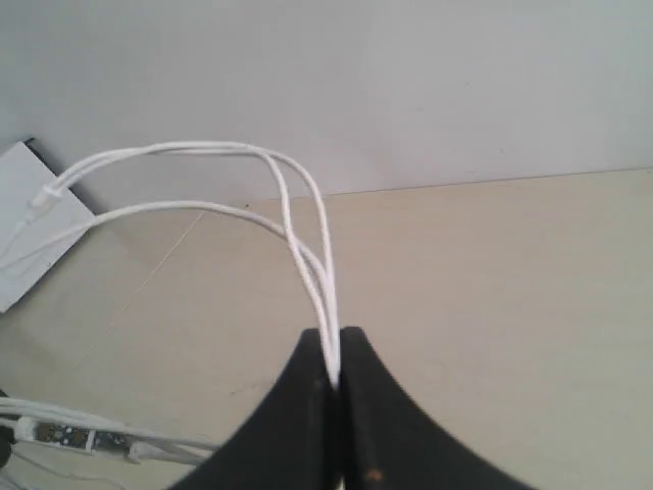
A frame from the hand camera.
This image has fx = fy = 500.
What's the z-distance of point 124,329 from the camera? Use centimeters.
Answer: It's roughly 81.2 centimeters from the lens.
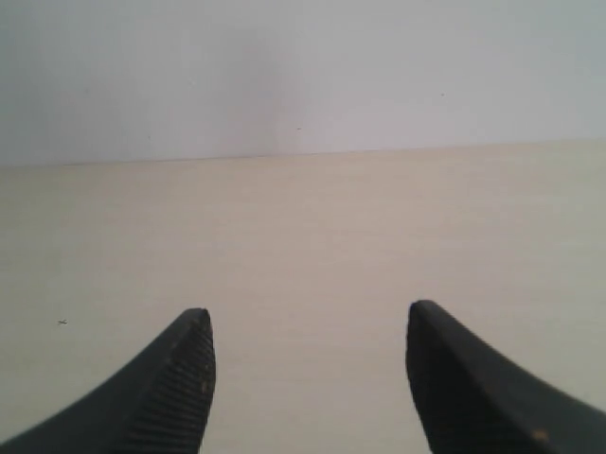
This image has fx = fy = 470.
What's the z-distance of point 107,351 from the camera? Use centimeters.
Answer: It's roughly 40.2 centimeters from the lens.
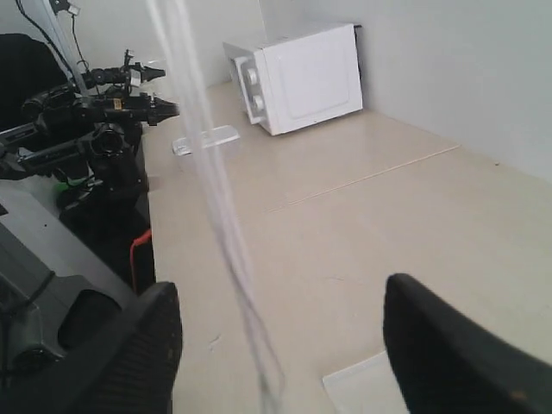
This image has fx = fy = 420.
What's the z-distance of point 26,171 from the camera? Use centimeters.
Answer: It's roughly 103.3 centimeters from the lens.
